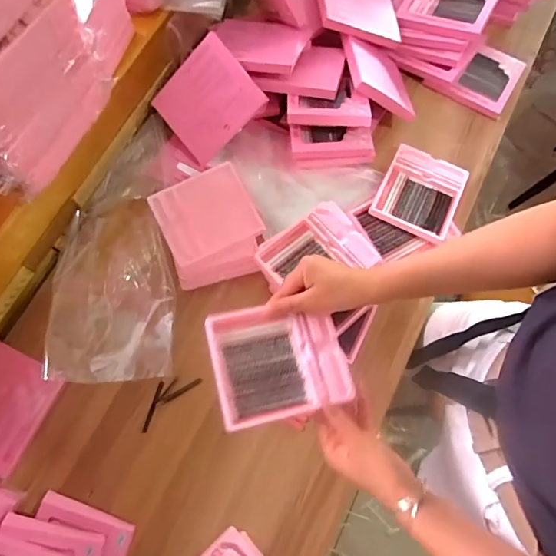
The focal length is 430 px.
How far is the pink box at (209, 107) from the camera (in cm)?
74.3
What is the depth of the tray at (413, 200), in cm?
77.2
